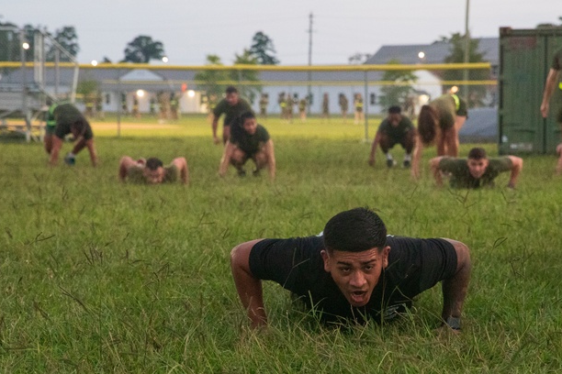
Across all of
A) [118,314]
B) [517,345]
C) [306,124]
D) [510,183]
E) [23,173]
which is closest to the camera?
[517,345]

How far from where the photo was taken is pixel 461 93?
41228 mm

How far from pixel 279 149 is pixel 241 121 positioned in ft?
25.0

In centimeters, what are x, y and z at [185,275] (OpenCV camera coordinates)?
(-56, 53, 612)

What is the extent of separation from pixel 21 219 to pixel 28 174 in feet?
19.8

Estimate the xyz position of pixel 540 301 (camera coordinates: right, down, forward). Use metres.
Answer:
(1.34, 0.59, 5.19)

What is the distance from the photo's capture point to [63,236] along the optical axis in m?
7.82

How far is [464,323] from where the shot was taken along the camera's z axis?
4648 mm

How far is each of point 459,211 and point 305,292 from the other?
4.84m

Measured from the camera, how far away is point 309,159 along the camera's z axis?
19065 millimetres

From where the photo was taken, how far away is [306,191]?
1160 cm

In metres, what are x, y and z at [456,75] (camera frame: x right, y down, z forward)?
(10.13, -6.44, 58.53)

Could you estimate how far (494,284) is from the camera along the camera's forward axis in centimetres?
566

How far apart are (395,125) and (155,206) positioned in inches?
330

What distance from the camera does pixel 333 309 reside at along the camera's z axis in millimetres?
4685

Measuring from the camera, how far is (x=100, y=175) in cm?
1464

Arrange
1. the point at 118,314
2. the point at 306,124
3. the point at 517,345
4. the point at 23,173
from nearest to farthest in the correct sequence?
the point at 517,345, the point at 118,314, the point at 23,173, the point at 306,124

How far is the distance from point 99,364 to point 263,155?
11258mm

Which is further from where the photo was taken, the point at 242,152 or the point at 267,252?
the point at 242,152

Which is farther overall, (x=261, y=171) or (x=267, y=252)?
(x=261, y=171)

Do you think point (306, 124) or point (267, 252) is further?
point (306, 124)

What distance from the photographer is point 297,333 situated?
4.55 metres

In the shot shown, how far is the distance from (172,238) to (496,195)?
176 inches
